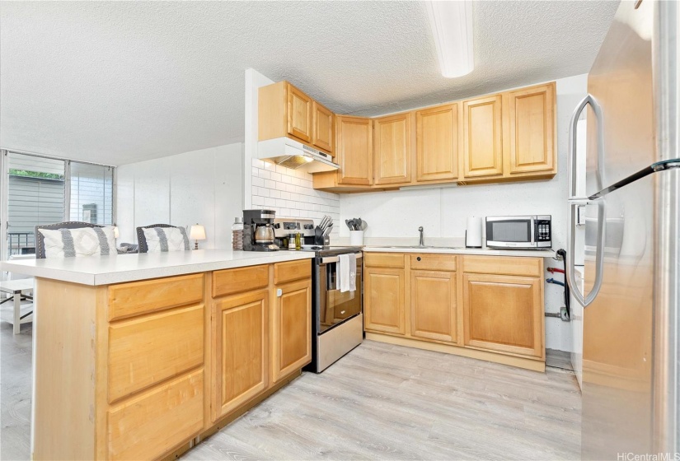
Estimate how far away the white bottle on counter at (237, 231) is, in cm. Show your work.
Edge pixels: (237, 216), (237, 250)
Actual span ≈ 29.0 cm
Apparent span = 250 − 216 = 34 px
Focal length ≈ 320 px
Depth = focal length × actual span ÷ apparent span = 320 × 29.0 ÷ 34 = 272.9 cm
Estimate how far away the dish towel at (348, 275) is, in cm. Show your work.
Edge pixels: (347, 253), (348, 291)
Actual span ≈ 32.7 cm
Apparent span = √((348 − 347)² + (291 − 253)²) = 38 px
Depth = focal length × actual span ÷ apparent span = 320 × 32.7 ÷ 38 = 275.4 cm
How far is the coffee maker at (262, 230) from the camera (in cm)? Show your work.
Edge pixels: (260, 209), (260, 250)
Actual span ≈ 33.2 cm
Apparent span = 250 − 209 = 41 px
Depth = focal length × actual span ÷ apparent span = 320 × 33.2 ÷ 41 = 259.1 cm
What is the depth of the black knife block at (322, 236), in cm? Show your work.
Edge pixels: (318, 225), (318, 245)
Actual span ≈ 20.3 cm
Apparent span = 245 − 225 = 20 px
Depth = focal length × actual span ÷ apparent span = 320 × 20.3 ÷ 20 = 324.8 cm
